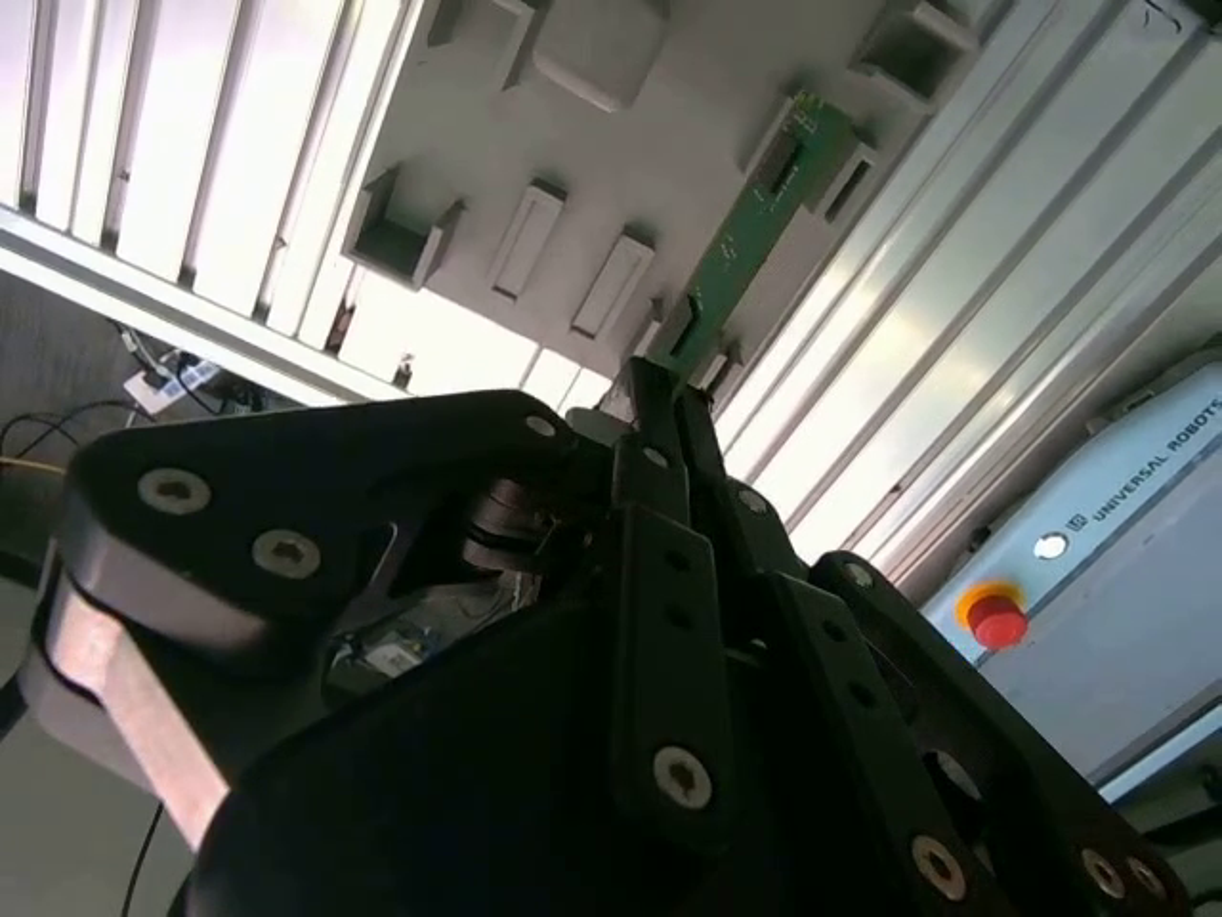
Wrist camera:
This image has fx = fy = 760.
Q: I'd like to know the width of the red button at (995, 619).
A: Around 2.7 centimetres, I'd say.
